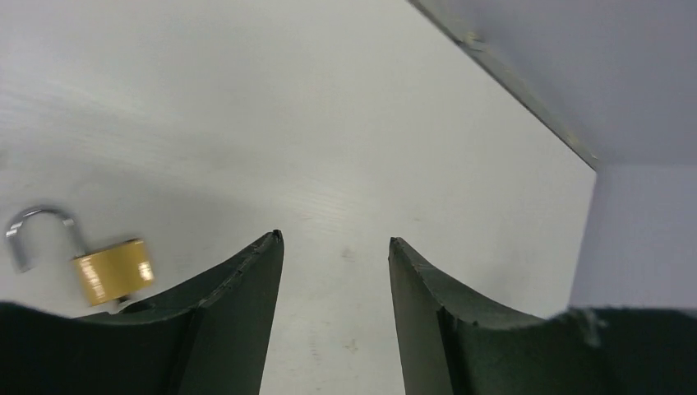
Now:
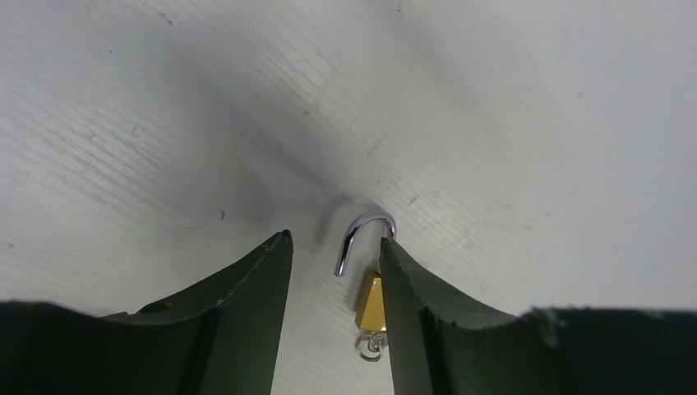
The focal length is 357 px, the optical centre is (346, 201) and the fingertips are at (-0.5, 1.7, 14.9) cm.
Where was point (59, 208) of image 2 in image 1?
out of view
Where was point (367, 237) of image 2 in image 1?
[51, 232]
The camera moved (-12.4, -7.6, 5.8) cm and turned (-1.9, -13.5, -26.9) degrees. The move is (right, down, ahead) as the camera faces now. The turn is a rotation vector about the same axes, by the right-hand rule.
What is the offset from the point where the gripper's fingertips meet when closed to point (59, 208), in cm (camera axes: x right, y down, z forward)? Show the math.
In image 1: out of view, so can't triangulate
Depth by eye ≈ 13.0 cm
Right of the camera ≈ -10.6 cm
Down from the camera ≈ 0.2 cm
From the fingertips = (right, down, depth) - fingertips = (-10.6, 0.2, 13.0) - (-0.5, 1.7, 14.9) = (-10.1, -1.5, -1.9) cm
Would closing now pinch that exact spot? no
